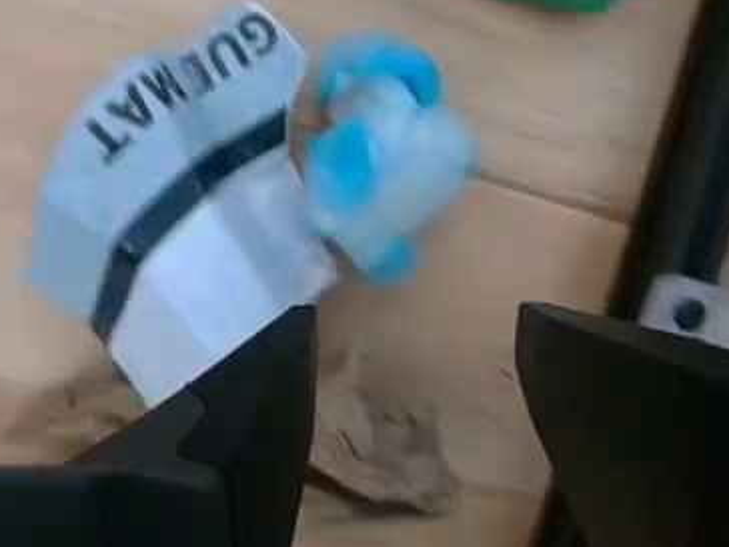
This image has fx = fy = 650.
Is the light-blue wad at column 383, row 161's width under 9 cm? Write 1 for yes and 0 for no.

1

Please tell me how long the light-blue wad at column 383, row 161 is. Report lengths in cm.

6.1

